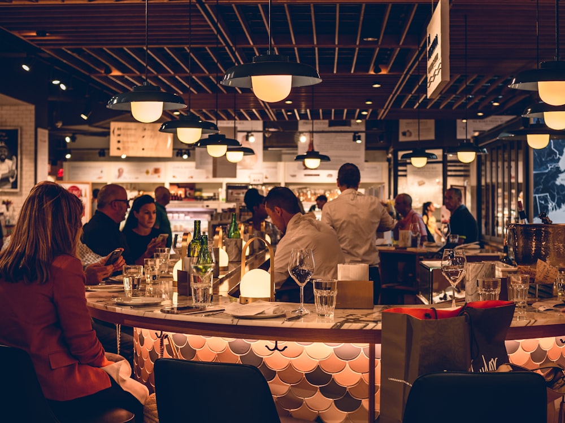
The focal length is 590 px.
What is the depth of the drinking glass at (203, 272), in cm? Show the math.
Edges: (205, 236), (199, 307)
Actual span ~ 35.8 cm
Apparent span = sqrt((205 - 199)**2 + (307 - 236)**2) = 71 px
Distance from the camera = focal length * actual span / apparent span = 590 * 35.8 / 71 = 297.5 cm
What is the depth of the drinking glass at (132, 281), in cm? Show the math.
Edges: (132, 265), (132, 296)
Actual span ~ 17.3 cm
Apparent span = 296 - 265 = 31 px
Distance from the camera = focal length * actual span / apparent span = 590 * 17.3 / 31 = 329.3 cm
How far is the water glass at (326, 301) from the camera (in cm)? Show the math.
Edges: (325, 279), (325, 317)
Actual span ~ 16.9 cm
Apparent span = 317 - 279 = 38 px
Distance from the camera = focal length * actual span / apparent span = 590 * 16.9 / 38 = 262.4 cm
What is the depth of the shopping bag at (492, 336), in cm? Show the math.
Edges: (489, 300), (489, 371)
Actual span ~ 24.5 cm
Apparent span = 371 - 300 = 71 px
Distance from the camera = focal length * actual span / apparent span = 590 * 24.5 / 71 = 203.6 cm
